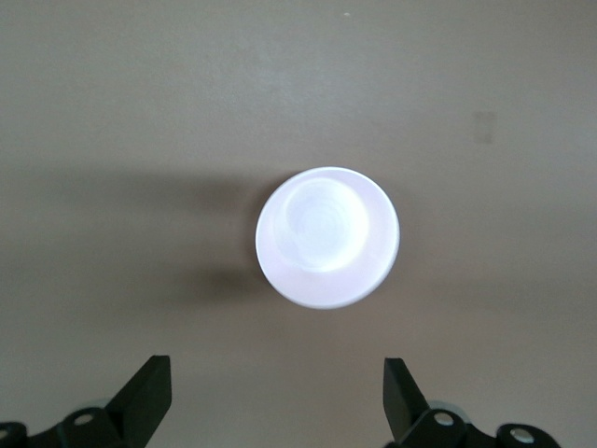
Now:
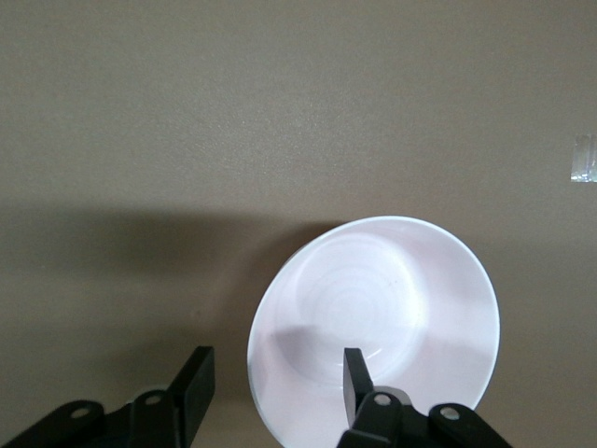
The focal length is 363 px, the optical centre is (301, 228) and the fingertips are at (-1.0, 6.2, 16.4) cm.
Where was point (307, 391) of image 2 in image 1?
[294, 269]
